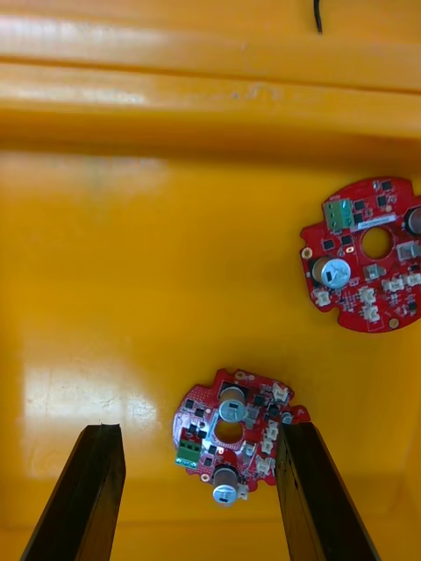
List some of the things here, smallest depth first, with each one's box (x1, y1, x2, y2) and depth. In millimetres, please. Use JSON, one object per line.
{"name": "orange plastic bin", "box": [0, 0, 421, 561], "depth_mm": 185}
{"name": "red circuit board", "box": [301, 177, 421, 333], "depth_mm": 201}
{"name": "red circuit board", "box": [173, 369, 310, 492], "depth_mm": 219}

